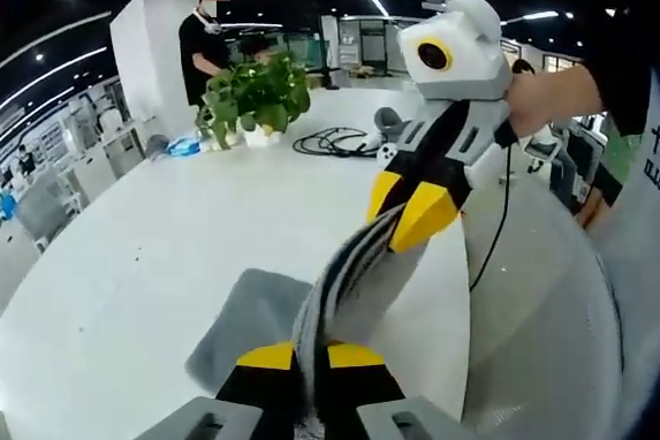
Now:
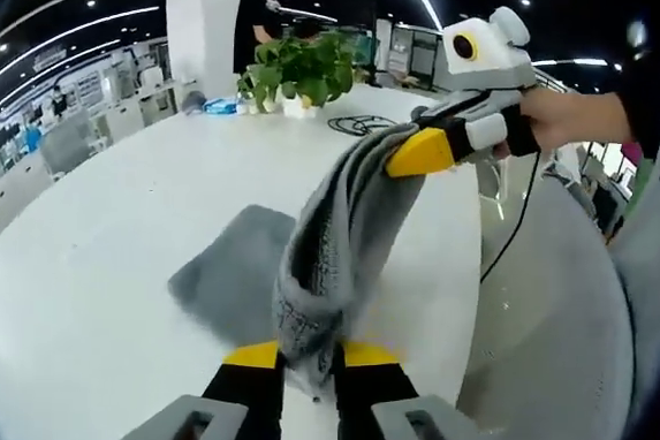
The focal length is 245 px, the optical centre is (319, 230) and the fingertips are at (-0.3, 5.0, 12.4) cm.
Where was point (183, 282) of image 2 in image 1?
[200, 362]
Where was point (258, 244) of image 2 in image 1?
[262, 311]
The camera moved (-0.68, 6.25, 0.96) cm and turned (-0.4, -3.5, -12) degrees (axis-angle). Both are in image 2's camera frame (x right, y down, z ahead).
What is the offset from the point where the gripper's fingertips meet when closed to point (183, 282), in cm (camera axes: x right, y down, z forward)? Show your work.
In image 1: (200, 362)
Lens distortion: too large to triangulate
Estimated depth ≈ 25.6 cm
Right of the camera ≈ -16.3 cm
Down from the camera ≈ 6.2 cm
From the fingertips = (right, down, depth) − fingertips = (-16.3, 6.2, 25.6) − (-0.3, 5.0, 12.4) = (-16.0, 1.2, 13.2) cm
Between the fingers? no
